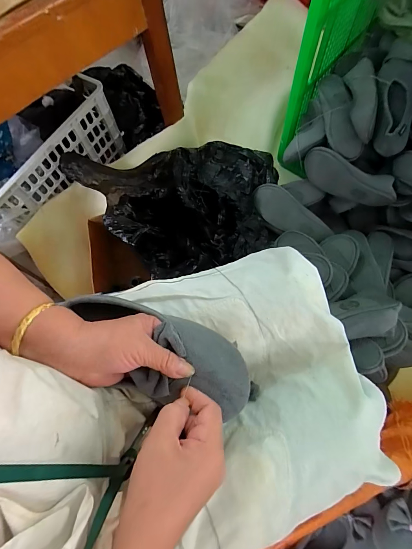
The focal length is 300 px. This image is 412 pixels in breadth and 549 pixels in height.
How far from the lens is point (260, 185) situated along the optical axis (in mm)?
762

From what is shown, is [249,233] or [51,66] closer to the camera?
[51,66]

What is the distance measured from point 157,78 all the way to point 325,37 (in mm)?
402

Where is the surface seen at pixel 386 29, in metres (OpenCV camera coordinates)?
(0.459, -0.621, 0.725)

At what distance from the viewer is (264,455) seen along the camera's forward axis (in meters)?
0.317

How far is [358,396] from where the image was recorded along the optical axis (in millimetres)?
344

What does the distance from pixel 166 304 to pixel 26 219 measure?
0.581 meters

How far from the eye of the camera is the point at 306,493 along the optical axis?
0.307 m

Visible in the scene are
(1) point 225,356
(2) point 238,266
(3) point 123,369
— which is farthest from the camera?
(2) point 238,266

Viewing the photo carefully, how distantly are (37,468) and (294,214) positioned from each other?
2.299ft

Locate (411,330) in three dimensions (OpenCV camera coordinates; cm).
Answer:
(45.9, 12.5, 64.1)

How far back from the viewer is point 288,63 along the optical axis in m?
1.214

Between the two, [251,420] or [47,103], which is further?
[47,103]

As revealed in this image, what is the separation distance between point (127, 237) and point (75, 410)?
0.411m

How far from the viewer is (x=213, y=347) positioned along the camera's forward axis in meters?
0.327

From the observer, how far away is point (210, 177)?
0.778 meters

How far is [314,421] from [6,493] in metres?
0.286

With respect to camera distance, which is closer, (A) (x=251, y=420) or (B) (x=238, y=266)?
(A) (x=251, y=420)

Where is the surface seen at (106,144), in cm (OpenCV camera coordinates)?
(-30.0, -39.7, 91.5)

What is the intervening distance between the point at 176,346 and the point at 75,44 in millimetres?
520

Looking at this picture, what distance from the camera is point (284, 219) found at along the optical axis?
2.475ft

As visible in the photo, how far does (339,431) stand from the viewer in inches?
12.75

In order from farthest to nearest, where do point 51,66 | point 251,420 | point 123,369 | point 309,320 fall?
point 51,66 > point 309,320 > point 251,420 > point 123,369
